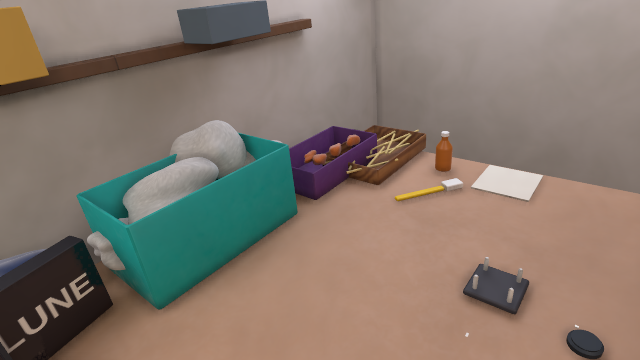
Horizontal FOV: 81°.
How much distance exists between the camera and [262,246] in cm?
134.4

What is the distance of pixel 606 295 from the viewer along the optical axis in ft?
3.318

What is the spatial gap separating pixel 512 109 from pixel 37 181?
8.399 feet

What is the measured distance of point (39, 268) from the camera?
37.07 inches

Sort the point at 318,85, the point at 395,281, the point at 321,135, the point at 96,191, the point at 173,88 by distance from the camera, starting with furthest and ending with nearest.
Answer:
the point at 318,85 → the point at 321,135 → the point at 173,88 → the point at 96,191 → the point at 395,281

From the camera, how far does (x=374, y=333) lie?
97.1 cm

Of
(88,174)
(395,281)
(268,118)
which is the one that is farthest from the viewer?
(268,118)

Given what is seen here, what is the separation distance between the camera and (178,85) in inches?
67.12

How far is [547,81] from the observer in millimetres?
2251

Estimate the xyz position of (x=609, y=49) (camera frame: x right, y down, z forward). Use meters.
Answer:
(1.548, -0.698, 2.009)

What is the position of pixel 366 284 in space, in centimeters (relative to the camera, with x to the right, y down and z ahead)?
(14.0, 31.4, 112.9)

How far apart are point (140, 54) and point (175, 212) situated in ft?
2.528

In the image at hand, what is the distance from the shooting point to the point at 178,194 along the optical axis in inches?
50.23

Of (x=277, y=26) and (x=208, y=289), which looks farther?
(x=277, y=26)

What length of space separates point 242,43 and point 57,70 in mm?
876

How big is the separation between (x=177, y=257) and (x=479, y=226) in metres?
1.014

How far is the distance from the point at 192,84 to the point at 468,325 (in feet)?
4.929

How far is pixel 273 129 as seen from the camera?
2234 mm

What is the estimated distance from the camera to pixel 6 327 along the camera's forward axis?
2.923 ft

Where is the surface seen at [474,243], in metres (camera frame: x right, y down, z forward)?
(0.515, 0.212, 1.252)

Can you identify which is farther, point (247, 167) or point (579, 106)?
point (579, 106)

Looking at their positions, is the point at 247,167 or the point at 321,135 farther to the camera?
the point at 321,135

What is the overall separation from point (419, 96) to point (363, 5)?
76.4 centimetres
